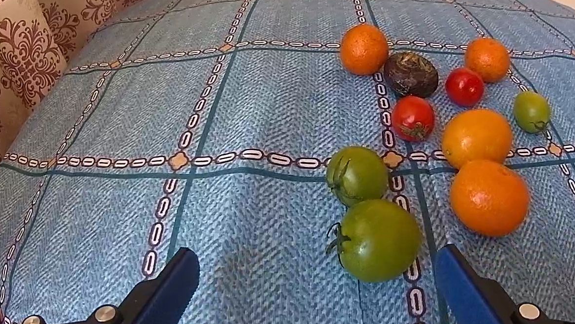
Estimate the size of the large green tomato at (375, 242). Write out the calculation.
Real span ≈ 3.3 cm
Opposite edges: (352, 274), (401, 208)
Span in pixels = sqrt((401 - 352)^2 + (274 - 208)^2) = 82 px
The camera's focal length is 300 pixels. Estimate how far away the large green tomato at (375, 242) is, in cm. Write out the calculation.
Depth = focal length * real span / span in pixels = 300 * 3.3 / 82 = 12.1 cm
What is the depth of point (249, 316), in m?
0.116
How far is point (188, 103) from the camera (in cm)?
20.5
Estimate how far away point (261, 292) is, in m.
0.123
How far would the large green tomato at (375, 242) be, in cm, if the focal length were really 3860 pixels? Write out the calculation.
Depth = focal length * real span / span in pixels = 3860 * 3.3 / 82 = 155.3 cm
